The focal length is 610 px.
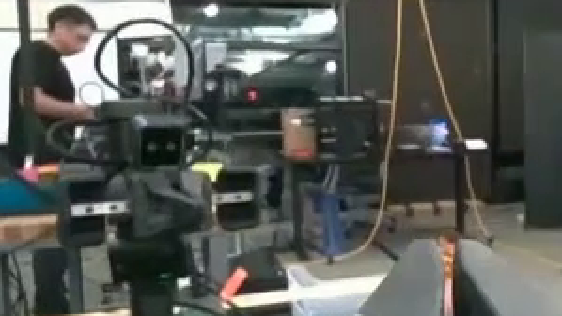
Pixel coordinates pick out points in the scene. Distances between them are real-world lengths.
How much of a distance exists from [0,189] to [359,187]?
244.5cm

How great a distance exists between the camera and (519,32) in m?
4.153

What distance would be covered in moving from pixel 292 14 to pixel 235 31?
37.1 centimetres

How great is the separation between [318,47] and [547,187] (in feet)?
6.105

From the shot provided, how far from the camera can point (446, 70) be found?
4.125 meters

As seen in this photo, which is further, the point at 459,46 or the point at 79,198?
the point at 459,46

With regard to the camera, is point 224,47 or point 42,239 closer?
point 42,239

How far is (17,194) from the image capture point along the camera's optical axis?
193.7 centimetres

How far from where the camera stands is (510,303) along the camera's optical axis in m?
0.075

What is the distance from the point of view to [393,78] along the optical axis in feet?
13.401

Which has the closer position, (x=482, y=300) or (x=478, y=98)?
(x=482, y=300)

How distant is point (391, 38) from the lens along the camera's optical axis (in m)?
4.073

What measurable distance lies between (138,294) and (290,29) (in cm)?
337.5

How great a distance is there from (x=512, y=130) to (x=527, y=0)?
933 millimetres

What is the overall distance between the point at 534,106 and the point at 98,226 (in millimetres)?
3994

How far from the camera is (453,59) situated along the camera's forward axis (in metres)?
4.130

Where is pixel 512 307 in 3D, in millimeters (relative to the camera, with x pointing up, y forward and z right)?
(-19, 74, 29)

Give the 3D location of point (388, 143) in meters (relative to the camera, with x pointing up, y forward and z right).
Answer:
(0.091, 3.855, 0.687)

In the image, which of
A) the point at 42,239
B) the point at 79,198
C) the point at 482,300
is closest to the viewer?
the point at 482,300

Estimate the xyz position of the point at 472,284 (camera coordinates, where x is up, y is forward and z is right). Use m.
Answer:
(-0.018, 0.083, 0.027)

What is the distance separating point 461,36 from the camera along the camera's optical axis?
4.126 meters

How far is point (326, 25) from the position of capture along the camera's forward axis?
13.114ft

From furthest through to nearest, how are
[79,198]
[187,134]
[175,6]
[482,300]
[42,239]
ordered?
[175,6], [42,239], [187,134], [79,198], [482,300]
